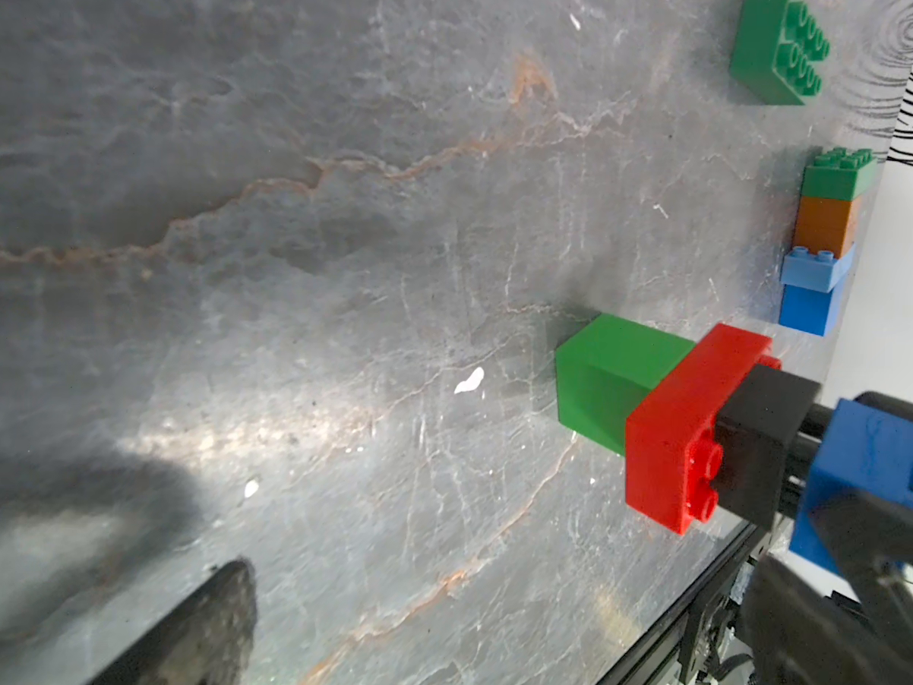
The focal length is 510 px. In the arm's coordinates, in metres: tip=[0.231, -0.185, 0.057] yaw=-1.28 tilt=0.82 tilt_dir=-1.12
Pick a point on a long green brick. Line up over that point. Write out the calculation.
Long green brick: at (843, 171)
Where the gripper would land: (351, 459)
Error right in the picture ~ 0.362 m
Error up in the picture ~ 0.033 m
Picture right, in the arm's axes = (cos(yaw), sin(yaw)) = (cos(-1.28), sin(-1.28)) = (0.287, -0.958)
Picture up, in the arm's axes = (-sin(yaw), cos(yaw)) = (0.958, 0.287)
Move = error right * picture right + error up * picture up = 0.362 * (0.287, -0.958) + 0.033 * (0.958, 0.287) = (0.136, -0.337) m
New position = tip + move = (0.231, -0.185) + (0.136, -0.337) = (0.367, -0.522) m
Distance to move = sqrt(0.136**2 + (-0.337)**2) = 0.363 m
Lined up before moving (within 0.02 m)? 0.363 >= 0.02, so no
